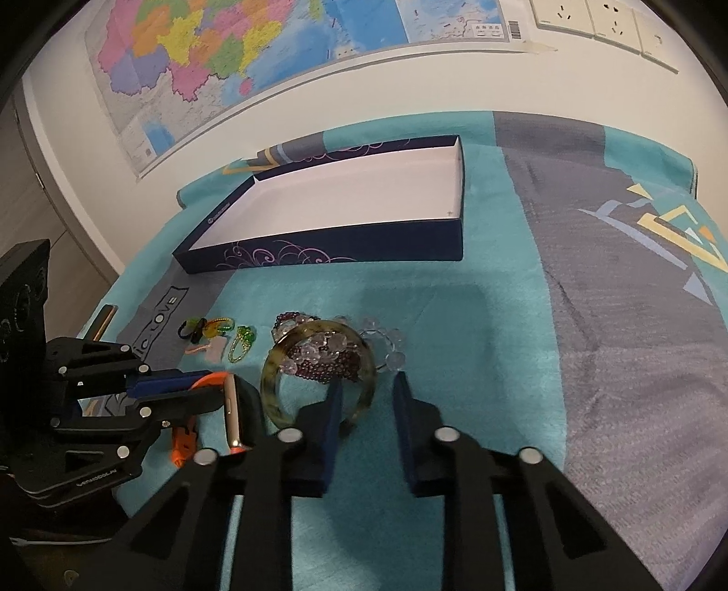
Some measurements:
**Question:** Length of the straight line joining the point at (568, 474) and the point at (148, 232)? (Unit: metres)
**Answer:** about 1.137 metres

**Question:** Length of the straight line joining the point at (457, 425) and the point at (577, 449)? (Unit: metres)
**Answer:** about 0.056 metres

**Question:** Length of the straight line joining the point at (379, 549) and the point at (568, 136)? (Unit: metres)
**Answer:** about 0.454 metres

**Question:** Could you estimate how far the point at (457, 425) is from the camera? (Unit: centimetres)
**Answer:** about 10.8 centimetres

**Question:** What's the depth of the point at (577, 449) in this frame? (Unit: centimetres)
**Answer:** about 8.1 centimetres

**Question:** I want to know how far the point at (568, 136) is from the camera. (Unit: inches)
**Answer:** about 9.5 inches

